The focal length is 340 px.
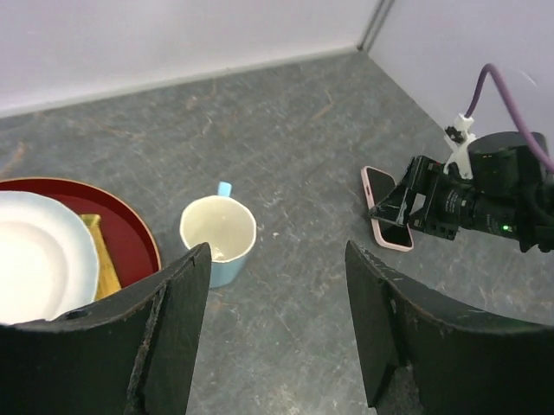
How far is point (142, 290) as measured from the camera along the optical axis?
0.094m

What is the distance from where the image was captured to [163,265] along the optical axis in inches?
17.41

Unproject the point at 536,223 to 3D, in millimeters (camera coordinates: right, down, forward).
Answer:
(266, 16, 350)

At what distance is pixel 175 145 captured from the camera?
552 mm

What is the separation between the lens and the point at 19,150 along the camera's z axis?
479 millimetres

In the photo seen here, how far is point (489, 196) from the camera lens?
39.1 centimetres

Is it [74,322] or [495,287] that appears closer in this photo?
[74,322]

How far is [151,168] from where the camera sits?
20.37 inches

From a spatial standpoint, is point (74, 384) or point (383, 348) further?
point (383, 348)

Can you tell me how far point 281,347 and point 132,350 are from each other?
381 millimetres

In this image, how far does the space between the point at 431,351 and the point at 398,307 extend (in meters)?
0.019

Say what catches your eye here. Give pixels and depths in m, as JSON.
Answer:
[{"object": "white plate", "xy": [35, 254], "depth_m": 0.358}]

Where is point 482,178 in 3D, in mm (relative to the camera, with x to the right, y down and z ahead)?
(222, -33, 372)

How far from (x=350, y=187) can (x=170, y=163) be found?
0.304 meters

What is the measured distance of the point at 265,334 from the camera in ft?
1.401

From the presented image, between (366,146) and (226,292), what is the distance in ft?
1.318

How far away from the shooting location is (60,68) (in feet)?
1.710

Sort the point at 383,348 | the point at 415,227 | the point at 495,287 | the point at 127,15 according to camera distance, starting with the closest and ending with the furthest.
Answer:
the point at 383,348 → the point at 415,227 → the point at 127,15 → the point at 495,287
